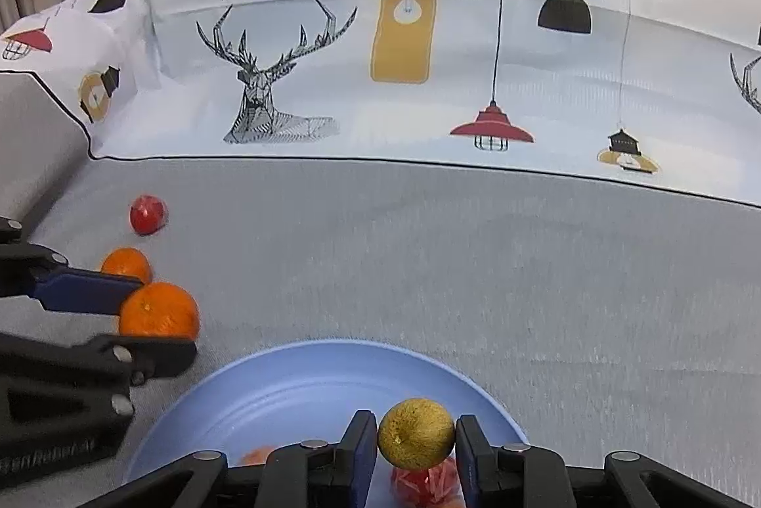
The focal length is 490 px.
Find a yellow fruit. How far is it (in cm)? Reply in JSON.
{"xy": [415, 434], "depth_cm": 14.0}
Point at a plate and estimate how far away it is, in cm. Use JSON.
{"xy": [295, 392], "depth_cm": 26.1}
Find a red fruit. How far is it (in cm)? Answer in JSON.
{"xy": [149, 211], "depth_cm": 35.9}
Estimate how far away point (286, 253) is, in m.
0.35
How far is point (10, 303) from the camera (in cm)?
31.0
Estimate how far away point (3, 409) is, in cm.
8.9
